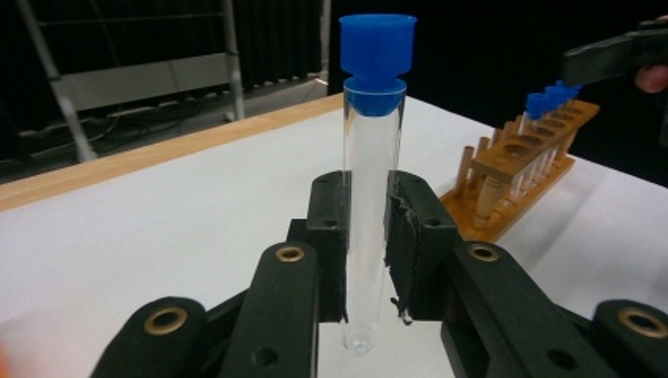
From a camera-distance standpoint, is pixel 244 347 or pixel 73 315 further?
pixel 73 315

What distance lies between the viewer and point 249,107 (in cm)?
219.4

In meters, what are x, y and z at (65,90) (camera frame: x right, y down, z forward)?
(-1.082, -0.400, 1.364)

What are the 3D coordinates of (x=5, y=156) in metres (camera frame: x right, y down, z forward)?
(-1.278, -0.129, 1.321)

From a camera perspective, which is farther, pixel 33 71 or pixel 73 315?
pixel 33 71

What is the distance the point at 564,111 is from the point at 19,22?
6.910 feet

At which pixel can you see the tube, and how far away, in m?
(371, 196), 0.079 m

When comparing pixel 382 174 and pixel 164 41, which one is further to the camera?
pixel 164 41

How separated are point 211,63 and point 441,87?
1183 mm

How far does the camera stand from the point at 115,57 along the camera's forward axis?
1646 mm

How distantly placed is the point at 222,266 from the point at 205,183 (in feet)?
0.431

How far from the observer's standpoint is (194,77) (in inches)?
67.91

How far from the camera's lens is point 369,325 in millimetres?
105

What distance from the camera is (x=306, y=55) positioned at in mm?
2603

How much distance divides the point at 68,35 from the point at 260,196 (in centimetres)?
170.0

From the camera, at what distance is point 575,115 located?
36.9 cm

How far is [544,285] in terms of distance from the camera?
281 millimetres

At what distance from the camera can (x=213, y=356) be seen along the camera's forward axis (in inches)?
2.41
